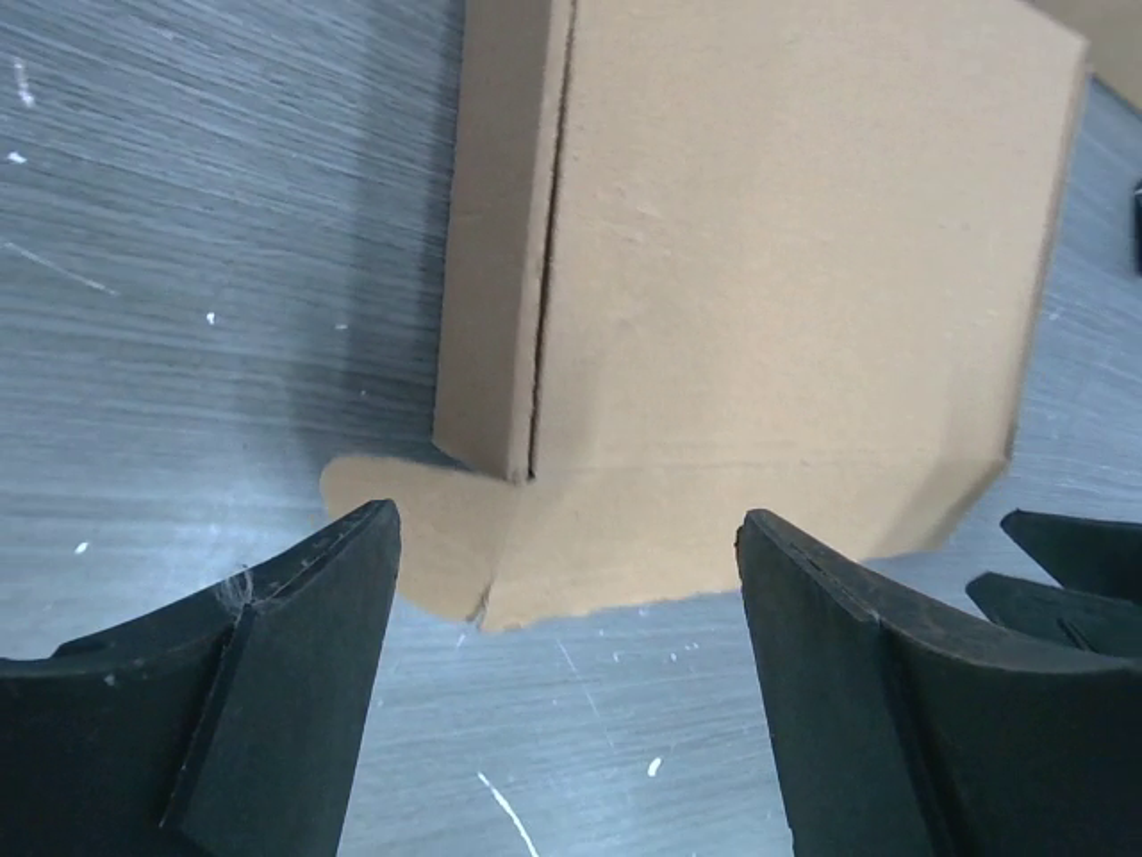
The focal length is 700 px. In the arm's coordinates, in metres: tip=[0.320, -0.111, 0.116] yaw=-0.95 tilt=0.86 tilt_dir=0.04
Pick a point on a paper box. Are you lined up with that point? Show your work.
Paper box: pixel (752, 231)
Where the gripper would land if lowered vertically: (400, 429)
Offset right in the picture ≈ 0.090 m
Offset up in the picture ≈ 0.064 m
Picture right, in the arm's axes = (cos(yaw), sin(yaw)) = (cos(-0.95), sin(-0.95)) = (0.582, -0.813)
Picture up, in the arm's axes = (-sin(yaw), cos(yaw)) = (0.813, 0.582)
Move = offset right × picture right + offset up × picture up = 0.090 × (0.582, -0.813) + 0.064 × (0.813, 0.582) = (0.104, -0.036) m
Goal = tip + move = (0.320, -0.111) + (0.104, -0.036) = (0.424, -0.147) m
Length of the move = √(0.104² + (-0.036)²) = 0.110 m
Lined up (within 0.02 m)? 0.110 ≥ 0.02, so no
